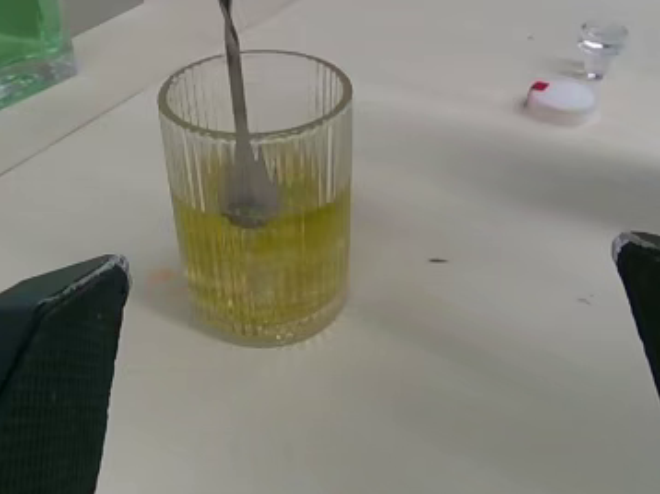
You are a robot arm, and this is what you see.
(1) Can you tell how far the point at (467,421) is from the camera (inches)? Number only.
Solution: 10.0
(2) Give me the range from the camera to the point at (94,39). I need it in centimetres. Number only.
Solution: 51.4
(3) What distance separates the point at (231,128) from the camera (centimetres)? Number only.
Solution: 27.9
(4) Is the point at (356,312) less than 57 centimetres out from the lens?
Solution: Yes
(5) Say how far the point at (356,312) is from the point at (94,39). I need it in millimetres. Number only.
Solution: 334
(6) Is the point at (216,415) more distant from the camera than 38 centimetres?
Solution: No
